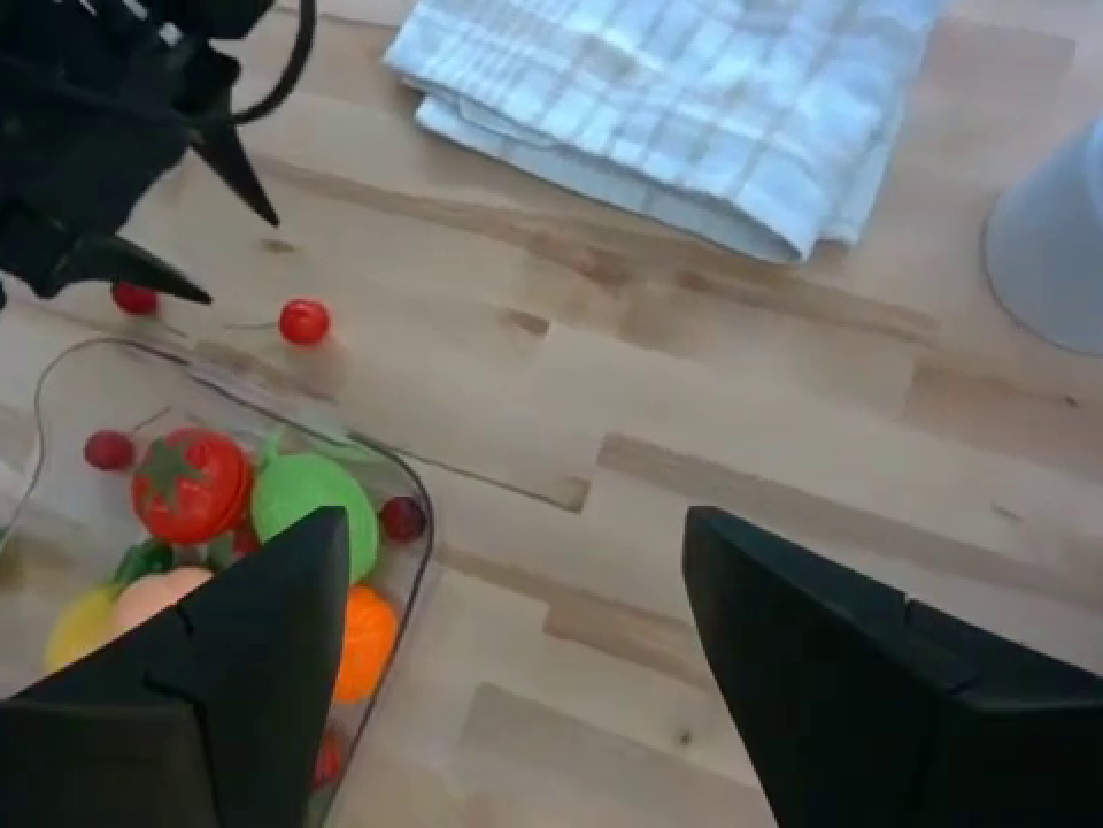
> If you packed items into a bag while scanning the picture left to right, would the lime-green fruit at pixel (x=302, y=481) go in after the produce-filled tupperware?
Yes
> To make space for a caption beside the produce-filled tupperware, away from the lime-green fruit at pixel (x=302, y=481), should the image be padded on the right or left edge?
Left
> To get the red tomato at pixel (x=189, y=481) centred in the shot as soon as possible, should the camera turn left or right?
Left
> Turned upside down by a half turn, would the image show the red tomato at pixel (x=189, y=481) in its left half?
No
